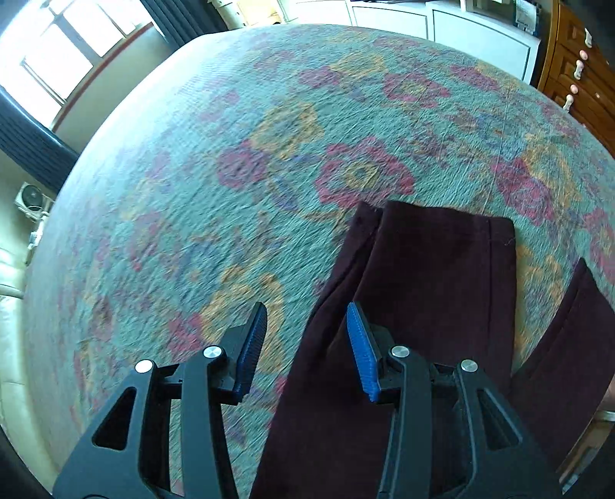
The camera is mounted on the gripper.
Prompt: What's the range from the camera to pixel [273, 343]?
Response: 5.5 inches

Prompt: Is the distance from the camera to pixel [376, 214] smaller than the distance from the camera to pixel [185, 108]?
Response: Yes

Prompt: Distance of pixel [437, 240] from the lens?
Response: 5.3 inches

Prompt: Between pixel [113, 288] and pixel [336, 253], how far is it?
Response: 10.4 inches

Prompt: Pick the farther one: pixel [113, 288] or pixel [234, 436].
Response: Pixel [113, 288]

